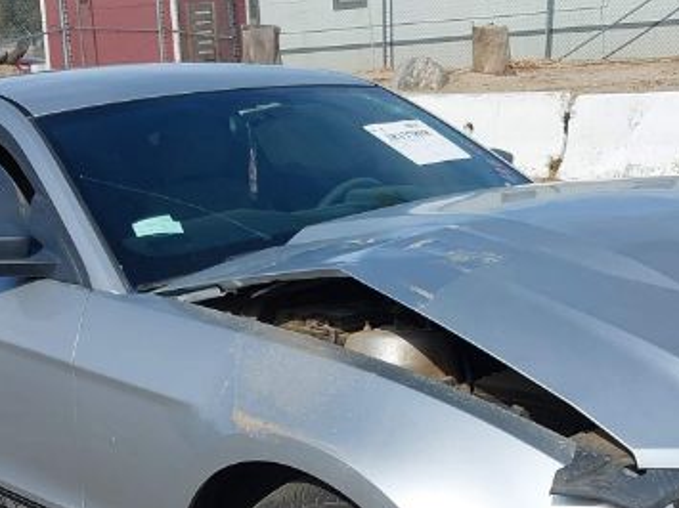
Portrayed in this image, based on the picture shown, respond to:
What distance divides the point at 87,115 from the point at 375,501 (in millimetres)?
1738

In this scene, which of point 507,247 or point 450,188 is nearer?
point 507,247

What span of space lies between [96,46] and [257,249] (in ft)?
91.7

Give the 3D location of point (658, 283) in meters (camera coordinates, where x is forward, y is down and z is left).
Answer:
(2.74, 0.07, -0.70)

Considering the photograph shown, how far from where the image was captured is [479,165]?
432 centimetres

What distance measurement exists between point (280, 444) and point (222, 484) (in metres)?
0.29

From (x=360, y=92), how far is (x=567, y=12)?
67.9ft

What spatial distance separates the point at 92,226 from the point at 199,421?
0.75 meters

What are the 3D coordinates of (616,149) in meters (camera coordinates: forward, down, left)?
(10.48, -0.85, -2.28)

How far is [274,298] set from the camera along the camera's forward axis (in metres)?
3.11

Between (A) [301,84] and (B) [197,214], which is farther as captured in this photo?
(A) [301,84]

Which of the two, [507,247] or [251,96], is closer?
[507,247]

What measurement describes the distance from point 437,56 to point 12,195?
881 inches

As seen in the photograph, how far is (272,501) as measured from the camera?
2.74m

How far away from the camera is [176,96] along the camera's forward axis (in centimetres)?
392

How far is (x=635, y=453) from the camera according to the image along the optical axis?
228 centimetres

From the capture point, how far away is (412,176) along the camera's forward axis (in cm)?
404

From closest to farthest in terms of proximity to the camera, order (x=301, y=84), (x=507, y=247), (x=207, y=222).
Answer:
(x=507, y=247)
(x=207, y=222)
(x=301, y=84)

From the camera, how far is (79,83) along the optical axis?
3996 mm

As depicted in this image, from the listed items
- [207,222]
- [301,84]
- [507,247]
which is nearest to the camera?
[507,247]

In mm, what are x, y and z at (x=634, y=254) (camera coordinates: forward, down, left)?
(2897, 4, -676)

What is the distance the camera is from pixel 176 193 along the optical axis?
3.55 meters

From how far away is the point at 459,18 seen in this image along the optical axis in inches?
996
